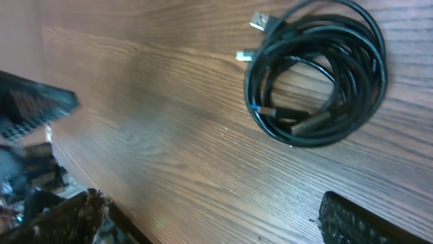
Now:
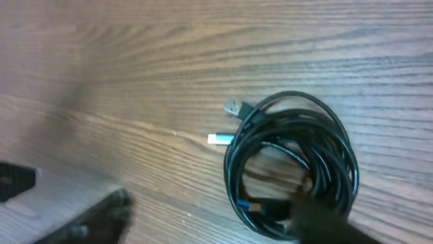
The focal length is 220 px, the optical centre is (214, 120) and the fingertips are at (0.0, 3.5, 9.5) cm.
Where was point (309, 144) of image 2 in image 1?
[334, 55]
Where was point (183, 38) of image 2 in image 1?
out of view
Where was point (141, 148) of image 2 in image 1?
[186, 71]
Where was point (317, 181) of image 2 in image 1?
[336, 91]
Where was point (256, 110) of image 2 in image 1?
[280, 21]
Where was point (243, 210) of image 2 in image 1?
[256, 114]
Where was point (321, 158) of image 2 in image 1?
[349, 70]
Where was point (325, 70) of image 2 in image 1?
out of view
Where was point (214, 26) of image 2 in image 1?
out of view
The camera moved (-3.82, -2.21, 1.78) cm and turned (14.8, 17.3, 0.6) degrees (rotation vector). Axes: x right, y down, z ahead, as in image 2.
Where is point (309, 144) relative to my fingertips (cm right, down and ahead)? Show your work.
In image 1: (334, 55)
Lens distortion: small
With the camera's turn undone = (334, 55) rotated by (-14.8, -17.3, -0.6) degrees = (255, 117)
Shift in x = 255 − 309 = -54 px
Pixels from centre = 255 − 214 = 41 px
Depth = (focal length × move right − pixels from centre × move ahead) ÷ shift = (220 × (-3.82) − 41 × 1.78) ÷ (-54) = (-840.4 − 72.98) ÷ (-54) = -913.38 ÷ (-54) = 16.9 cm
Right of the camera = (x − centre x) × depth ÷ focal length = (309 − 214) × 16.9 ÷ 220 = 7.3 cm
Down from the camera = (y − centre y) × depth ÷ focal length = (144 − 120) × 16.9 ÷ 220 = 1.8 cm
From the fingertips = (right, down, depth) − fingertips = (7.3, 1.8, 16.9) − (0.0, 3.5, 9.5) = (7.3, -1.7, 7.4) cm
Between the fingers? no
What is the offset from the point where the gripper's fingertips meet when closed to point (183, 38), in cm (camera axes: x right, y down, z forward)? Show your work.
In image 1: out of view, so can't triangulate
Depth by eye ≈ 25.0 cm
Right of the camera = (x − centre x) × depth ÷ focal length = (183 − 214) × 25.0 ÷ 220 = -3.5 cm
Down from the camera = (y − centre y) × depth ÷ focal length = (38 − 120) × 25.0 ÷ 220 = -9.3 cm
From the fingertips = (right, down, depth) − fingertips = (-3.5, -9.3, 25.0) − (0.0, 3.5, 9.5) = (-3.5, -12.8, 15.5) cm
Between the fingers? no
